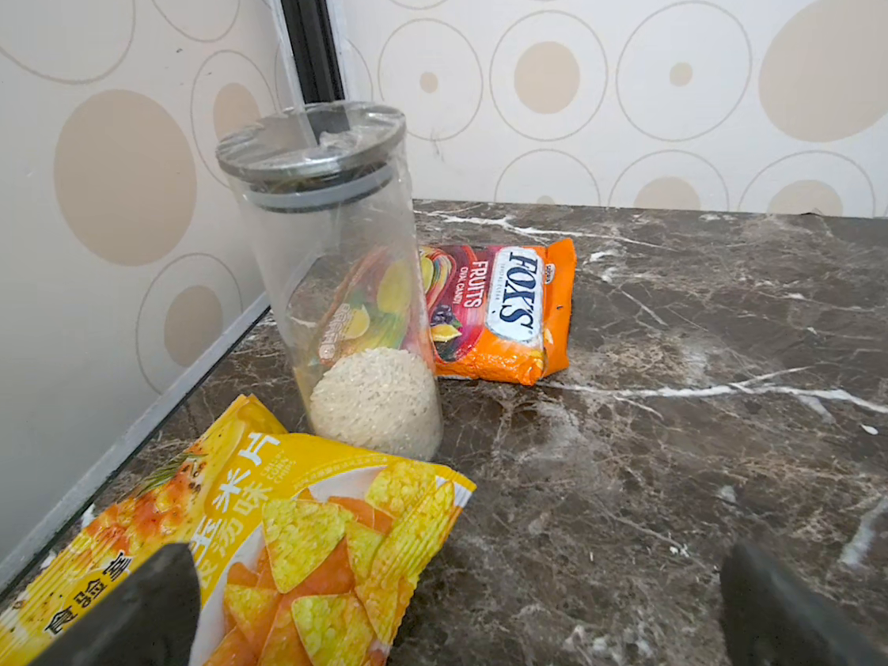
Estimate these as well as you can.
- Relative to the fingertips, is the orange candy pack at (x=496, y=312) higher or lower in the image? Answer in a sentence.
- In the image, the orange candy pack at (x=496, y=312) appears higher than the fingertips.
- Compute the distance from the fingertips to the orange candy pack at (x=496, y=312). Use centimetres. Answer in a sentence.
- The orange candy pack at (x=496, y=312) lies roughly 21.3 centimetres from the fingertips.
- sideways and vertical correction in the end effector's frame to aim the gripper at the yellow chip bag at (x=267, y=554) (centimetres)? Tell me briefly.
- The gripper should go 6.7 centimetres left and 7.8 centimetres down.
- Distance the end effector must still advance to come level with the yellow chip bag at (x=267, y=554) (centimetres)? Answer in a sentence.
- Projected onto the approach axis, the distance from the fingertips to the yellow chip bag at (x=267, y=554) comes to 6.1 centimetres.
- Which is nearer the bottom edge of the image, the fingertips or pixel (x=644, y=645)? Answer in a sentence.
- Pixel (x=644, y=645) is closer to the bottom edge than the fingertips.
